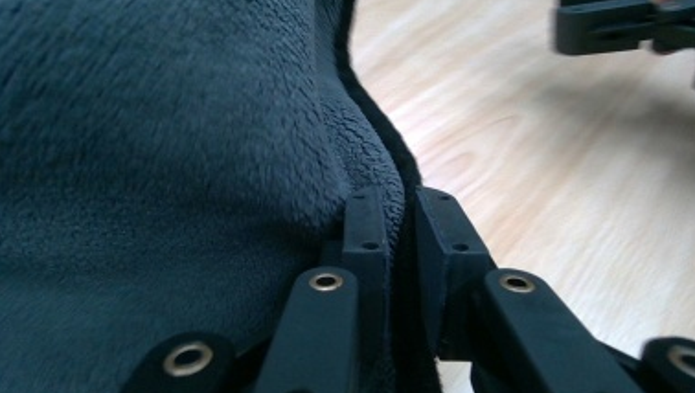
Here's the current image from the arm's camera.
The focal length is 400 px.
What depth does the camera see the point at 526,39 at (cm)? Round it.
29 centimeters, roughly.

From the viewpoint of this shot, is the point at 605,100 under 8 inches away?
No.

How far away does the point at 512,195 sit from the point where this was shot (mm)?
Estimated at 183 millimeters.

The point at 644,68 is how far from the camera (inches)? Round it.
Its depth is about 11 inches.

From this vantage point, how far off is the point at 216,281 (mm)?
Close to 94 millimeters.

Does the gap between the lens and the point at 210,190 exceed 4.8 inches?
No.

